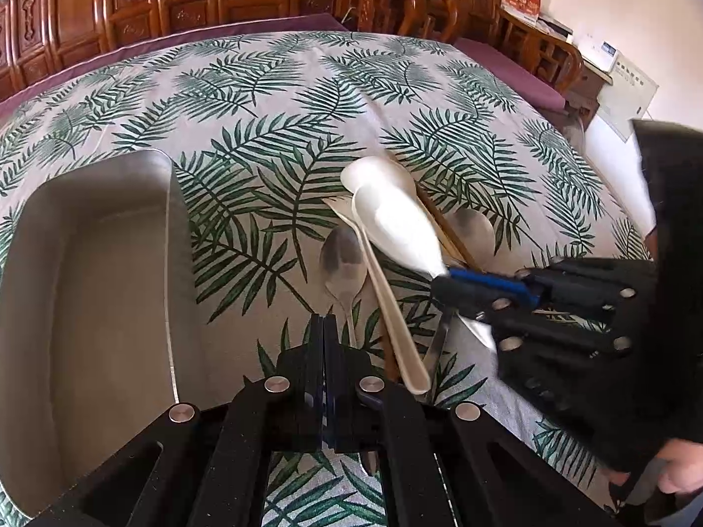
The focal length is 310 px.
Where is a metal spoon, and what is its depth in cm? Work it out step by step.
Pixel: (344, 271)
Edge pixels: (328, 291), (365, 279)
Size in the image = √((365 − 328)² + (291 − 279)²) = 39 px
Actual size ≈ 2.4 cm
Depth = focal length × actual size / size in the image = 310 × 2.4 / 39 = 19.1 cm
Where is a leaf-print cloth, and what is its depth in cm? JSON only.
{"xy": [261, 119], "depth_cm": 28.0}
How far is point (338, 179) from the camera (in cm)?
23.9
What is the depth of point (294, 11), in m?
0.90
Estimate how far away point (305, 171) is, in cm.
23.9
